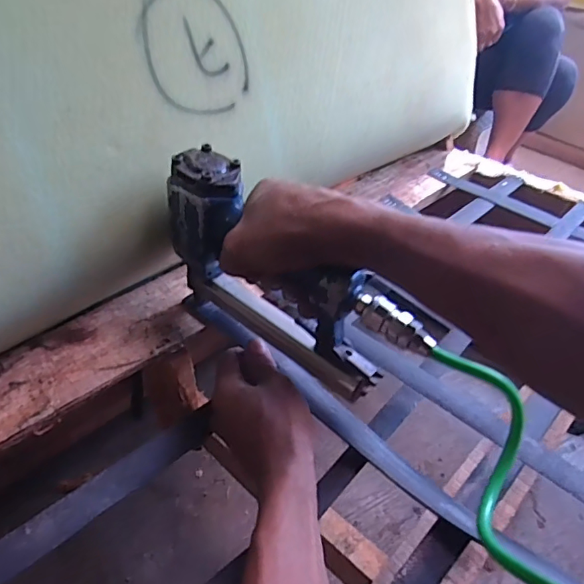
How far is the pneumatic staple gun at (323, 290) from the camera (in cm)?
38.6
